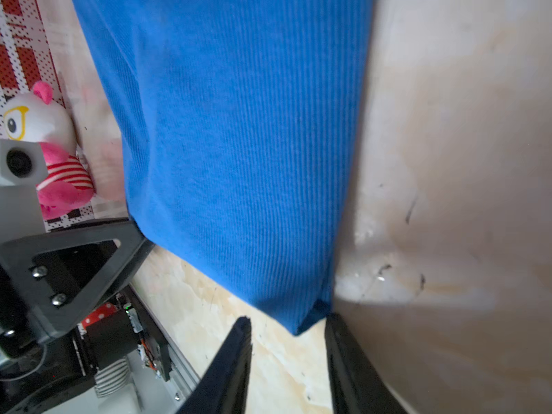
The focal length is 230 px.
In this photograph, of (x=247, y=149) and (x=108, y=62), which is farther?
(x=108, y=62)

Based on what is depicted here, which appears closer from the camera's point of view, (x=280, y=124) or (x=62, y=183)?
(x=280, y=124)

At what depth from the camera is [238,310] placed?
0.156 metres

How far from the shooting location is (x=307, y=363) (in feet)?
0.382

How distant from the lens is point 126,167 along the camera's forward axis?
171mm

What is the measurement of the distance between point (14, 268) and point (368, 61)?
22.8 centimetres

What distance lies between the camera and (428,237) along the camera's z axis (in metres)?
0.064

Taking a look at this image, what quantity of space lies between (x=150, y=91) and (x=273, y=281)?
99 millimetres

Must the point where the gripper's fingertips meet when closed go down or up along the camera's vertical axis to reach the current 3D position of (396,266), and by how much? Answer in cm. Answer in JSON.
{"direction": "up", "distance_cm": 3.1}

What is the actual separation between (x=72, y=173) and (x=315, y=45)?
496 millimetres

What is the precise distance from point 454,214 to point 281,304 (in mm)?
70

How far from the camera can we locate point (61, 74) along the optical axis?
40.3 cm

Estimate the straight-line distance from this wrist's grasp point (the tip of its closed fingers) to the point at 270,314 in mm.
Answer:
11

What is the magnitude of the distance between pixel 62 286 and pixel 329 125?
0.208m

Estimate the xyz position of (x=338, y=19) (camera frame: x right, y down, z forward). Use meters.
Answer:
(0.017, -0.047, 0.060)

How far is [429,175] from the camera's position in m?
0.060

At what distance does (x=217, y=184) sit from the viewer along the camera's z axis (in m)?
0.101

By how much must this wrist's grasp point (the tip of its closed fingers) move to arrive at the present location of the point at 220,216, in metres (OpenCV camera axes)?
(-0.029, -0.045, 0.012)

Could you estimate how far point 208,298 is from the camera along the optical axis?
187 mm

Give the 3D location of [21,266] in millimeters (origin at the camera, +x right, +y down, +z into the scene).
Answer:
(-164, 36, 159)

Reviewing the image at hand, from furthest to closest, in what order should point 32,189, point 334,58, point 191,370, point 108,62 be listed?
point 191,370 > point 32,189 > point 108,62 > point 334,58

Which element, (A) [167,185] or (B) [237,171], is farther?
(A) [167,185]

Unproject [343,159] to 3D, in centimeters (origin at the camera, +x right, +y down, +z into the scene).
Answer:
(2.2, -1.4, 7.2)

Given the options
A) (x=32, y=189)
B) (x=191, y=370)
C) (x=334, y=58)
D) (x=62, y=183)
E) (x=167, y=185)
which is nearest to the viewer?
(x=334, y=58)

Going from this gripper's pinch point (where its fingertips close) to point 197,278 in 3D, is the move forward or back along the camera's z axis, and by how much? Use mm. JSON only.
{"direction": "forward", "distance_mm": 98}

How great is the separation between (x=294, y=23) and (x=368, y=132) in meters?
0.036

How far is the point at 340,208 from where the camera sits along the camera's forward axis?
78 mm
